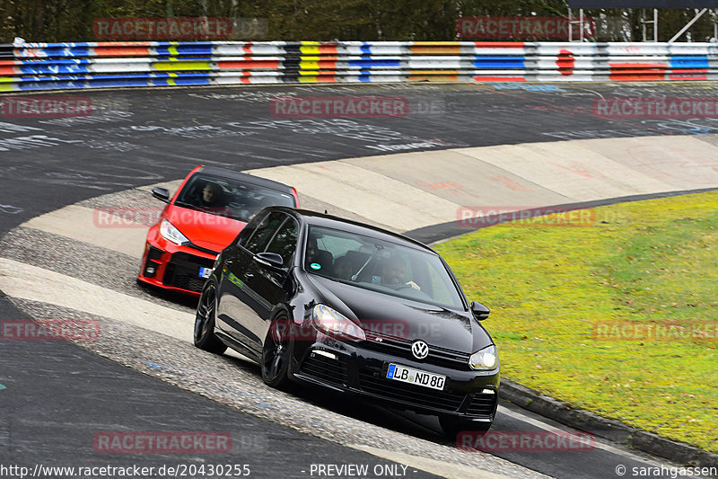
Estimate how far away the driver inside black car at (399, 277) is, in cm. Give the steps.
Endpoints: (382, 283), (417, 283)
True span ≈ 30.4 cm
Span in pixels = 417 − 382 = 35 px
Focal length ≈ 2060 px
Depth = focal length × true span / span in pixels = 2060 × 30.4 / 35 = 1789.3 cm
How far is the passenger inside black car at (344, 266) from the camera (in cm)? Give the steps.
Endpoints: (343, 256), (343, 279)
True span ≈ 19.6 cm
Span in pixels = 279 − 256 = 23 px
Depth = focal length × true span / span in pixels = 2060 × 19.6 / 23 = 1755.5 cm
